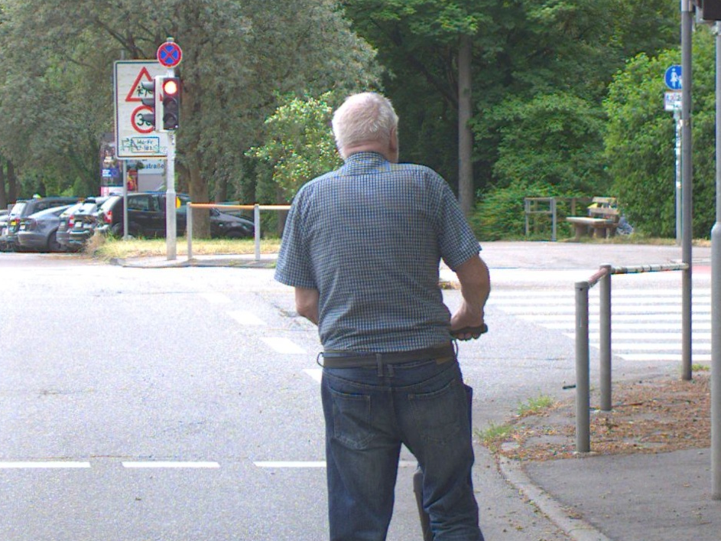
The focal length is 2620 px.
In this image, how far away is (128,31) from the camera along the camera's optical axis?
5670cm

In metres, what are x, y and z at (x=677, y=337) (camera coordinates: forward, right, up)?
(24.50, 2.95, -0.62)

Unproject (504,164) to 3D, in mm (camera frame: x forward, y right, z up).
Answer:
(64940, 3552, 2604)

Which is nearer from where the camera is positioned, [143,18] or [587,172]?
[143,18]

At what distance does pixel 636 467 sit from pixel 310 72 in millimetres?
39005

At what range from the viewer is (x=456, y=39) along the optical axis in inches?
2405

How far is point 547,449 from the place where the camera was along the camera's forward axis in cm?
1524

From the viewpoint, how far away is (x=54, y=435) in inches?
628

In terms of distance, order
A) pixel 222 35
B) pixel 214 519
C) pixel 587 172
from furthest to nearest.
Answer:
pixel 587 172 → pixel 222 35 → pixel 214 519

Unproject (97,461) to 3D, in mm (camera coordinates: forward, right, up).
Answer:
(14762, -1484, -1067)

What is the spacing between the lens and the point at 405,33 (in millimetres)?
63631

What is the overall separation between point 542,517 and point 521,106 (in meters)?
49.4

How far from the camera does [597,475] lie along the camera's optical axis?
45.9 feet

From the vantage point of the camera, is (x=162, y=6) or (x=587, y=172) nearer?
(x=162, y=6)

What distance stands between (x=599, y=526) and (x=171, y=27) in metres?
40.5

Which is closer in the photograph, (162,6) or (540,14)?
(162,6)

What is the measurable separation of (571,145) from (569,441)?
45.3 metres

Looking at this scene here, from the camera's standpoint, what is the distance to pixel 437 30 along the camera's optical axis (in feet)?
199

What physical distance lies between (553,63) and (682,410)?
150 feet

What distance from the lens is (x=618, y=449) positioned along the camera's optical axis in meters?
15.0

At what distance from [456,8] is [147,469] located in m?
46.9

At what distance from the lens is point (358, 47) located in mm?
51897

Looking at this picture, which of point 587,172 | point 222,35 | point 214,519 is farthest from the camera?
point 587,172
